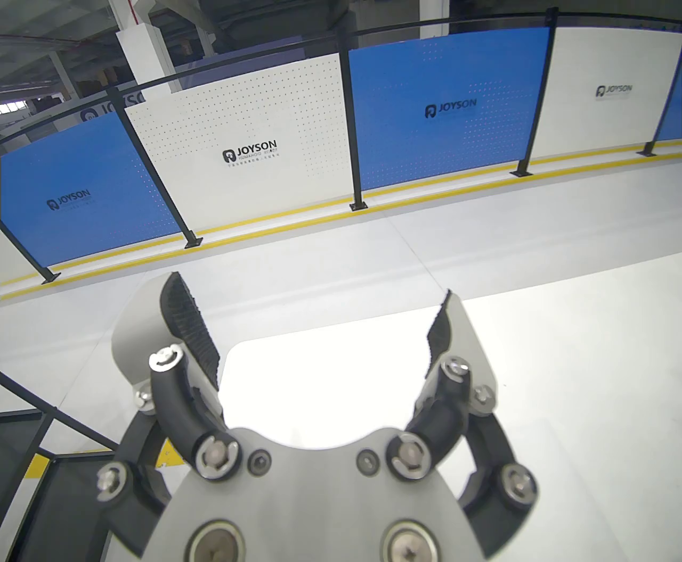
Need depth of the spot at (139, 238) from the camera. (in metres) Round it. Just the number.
2.1
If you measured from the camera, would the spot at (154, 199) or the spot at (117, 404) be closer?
spot at (117, 404)
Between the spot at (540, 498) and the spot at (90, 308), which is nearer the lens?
spot at (540, 498)
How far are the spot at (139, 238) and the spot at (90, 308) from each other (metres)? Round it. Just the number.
0.7
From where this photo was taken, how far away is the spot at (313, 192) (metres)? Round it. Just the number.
2.0
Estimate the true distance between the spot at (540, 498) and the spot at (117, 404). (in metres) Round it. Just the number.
1.6
